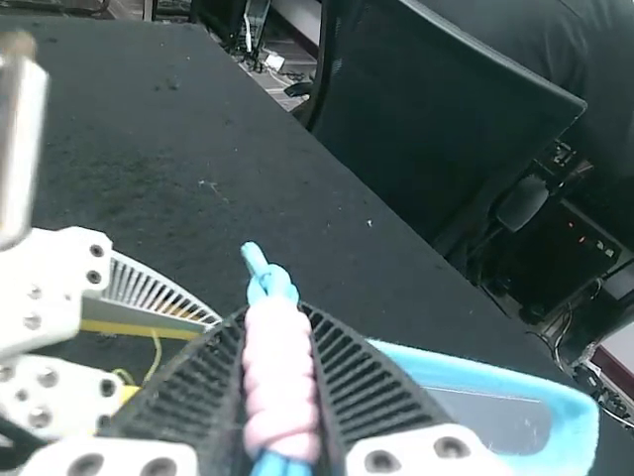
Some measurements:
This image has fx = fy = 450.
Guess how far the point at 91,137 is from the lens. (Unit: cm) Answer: The range from the camera to the point at 91,137 is 42.3cm.
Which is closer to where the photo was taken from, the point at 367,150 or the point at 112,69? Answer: Checking the point at 367,150 against the point at 112,69, the one with less depth is the point at 112,69.
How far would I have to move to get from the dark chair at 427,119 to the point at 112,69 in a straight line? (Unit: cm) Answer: In the real scene, the dark chair at 427,119 and the point at 112,69 are separated by 42.2cm, point to point.
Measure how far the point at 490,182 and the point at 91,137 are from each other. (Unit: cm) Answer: As the crow flies, the point at 490,182 to the point at 91,137 is 51.7cm.
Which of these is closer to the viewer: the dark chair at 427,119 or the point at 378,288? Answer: Between the dark chair at 427,119 and the point at 378,288, the one closer to the camera is the point at 378,288.
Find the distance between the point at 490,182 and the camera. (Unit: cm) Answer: The estimated depth of the point at 490,182 from the camera is 64.9cm.
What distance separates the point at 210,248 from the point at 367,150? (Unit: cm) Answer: From the point at 210,248 to the point at 367,150 it is 43.0cm.
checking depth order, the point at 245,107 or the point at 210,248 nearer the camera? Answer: For the point at 245,107 versus the point at 210,248, closer to the camera is the point at 210,248.
